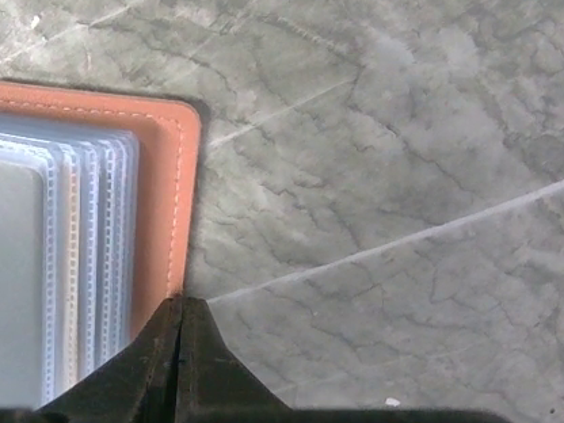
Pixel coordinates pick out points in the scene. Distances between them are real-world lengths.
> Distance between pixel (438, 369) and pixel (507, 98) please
7.4cm.
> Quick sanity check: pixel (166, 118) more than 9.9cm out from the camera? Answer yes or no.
Yes.
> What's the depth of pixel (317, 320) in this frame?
15.7cm.
